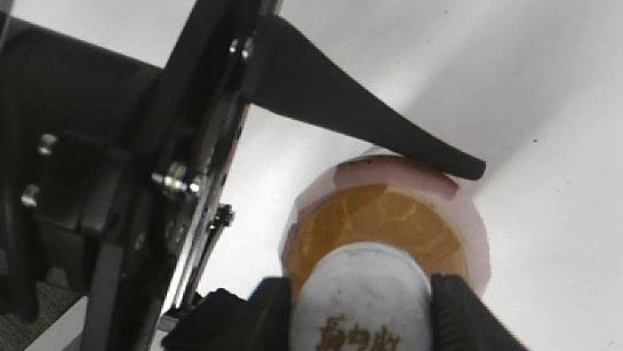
The cap located at (x=359, y=337) is located 14 mm from the end effector's fingertips.
